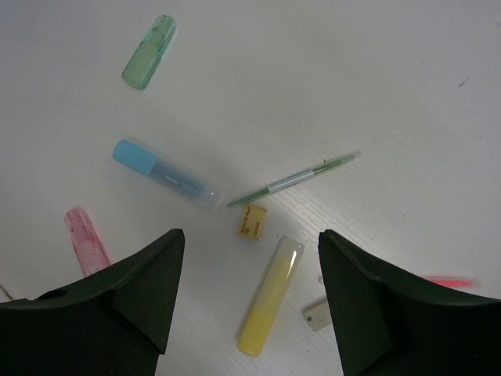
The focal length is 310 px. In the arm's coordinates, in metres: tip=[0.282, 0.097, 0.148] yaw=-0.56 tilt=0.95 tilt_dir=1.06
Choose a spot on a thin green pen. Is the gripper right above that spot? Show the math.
Thin green pen: pixel (305, 175)
Spot straight below the gripper: (264, 228)
Gap right in the picture ≈ 0.043 m
Gap up in the picture ≈ 0.054 m
Picture right, in the arm's axes = (cos(yaw), sin(yaw)) = (cos(-0.56), sin(-0.56)) = (0.847, -0.531)
Picture up, in the arm's axes = (-sin(yaw), cos(yaw)) = (0.531, 0.847)
Move = gap right × picture right + gap up × picture up = 0.043 × (0.847, -0.531) + 0.054 × (0.531, 0.847) = (0.065, 0.023) m
Goal = tip + move = (0.282, 0.097) + (0.065, 0.023) = (0.347, 0.120) m
Distance to move = √(0.065² + 0.023²) = 0.069 m
Lined up (within 0.02 m)? 0.069 ≥ 0.02, so no
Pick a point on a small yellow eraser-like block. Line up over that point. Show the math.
Small yellow eraser-like block: pixel (254, 215)
Spot straight below the gripper: (264, 228)
Gap right in the picture ≈ -0.009 m
Gap up in the picture ≈ 0.014 m
Picture right, in the arm's axes = (cos(yaw), sin(yaw)) = (cos(-0.56), sin(-0.56)) = (0.847, -0.531)
Picture up, in the arm's axes = (-sin(yaw), cos(yaw)) = (0.531, 0.847)
Move = gap right × picture right + gap up × picture up = -0.009 × (0.847, -0.531) + 0.014 × (0.531, 0.847) = (0.000, 0.017) m
Goal = tip + move = (0.282, 0.097) + (0.000, 0.017) = (0.282, 0.114) m
Distance to move = √(0.000² + 0.017²) = 0.017 m
Lined up before moving (within 0.02 m)? 0.017 < 0.02, so yes
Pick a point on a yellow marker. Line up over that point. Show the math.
Yellow marker: pixel (264, 309)
Spot straight below the gripper: (264, 228)
Gap right in the picture ≈ 0.000 m
Gap up in the picture ≈ -0.077 m
Picture right, in the arm's axes = (cos(yaw), sin(yaw)) = (cos(-0.56), sin(-0.56)) = (0.847, -0.531)
Picture up, in the arm's axes = (-sin(yaw), cos(yaw)) = (0.531, 0.847)
Move = gap right × picture right + gap up × picture up = 0.000 × (0.847, -0.531) + (-0.077) × (0.531, 0.847) = (-0.041, -0.065) m
Goal = tip + move = (0.282, 0.097) + (-0.041, -0.065) = (0.241, 0.032) m
Distance to move = √((-0.041)² + (-0.065)²) = 0.077 m
Lined up before moving (within 0.02 m)? 0.077 ≥ 0.02, so no
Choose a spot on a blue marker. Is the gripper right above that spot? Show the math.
Blue marker: pixel (164, 171)
Spot straight below the gripper: (264, 228)
Gap right in the picture ≈ -0.100 m
Gap up in the picture ≈ 0.059 m
Picture right, in the arm's axes = (cos(yaw), sin(yaw)) = (cos(-0.56), sin(-0.56)) = (0.847, -0.531)
Picture up, in the arm's axes = (-sin(yaw), cos(yaw)) = (0.531, 0.847)
Move = gap right × picture right + gap up × picture up = -0.100 × (0.847, -0.531) + 0.059 × (0.531, 0.847) = (-0.053, 0.103) m
Goal = tip + move = (0.282, 0.097) + (-0.053, 0.103) = (0.229, 0.200) m
Distance to move = √((-0.053)² + 0.103²) = 0.116 m
Lined up (within 0.02 m)? 0.116 ≥ 0.02, so no
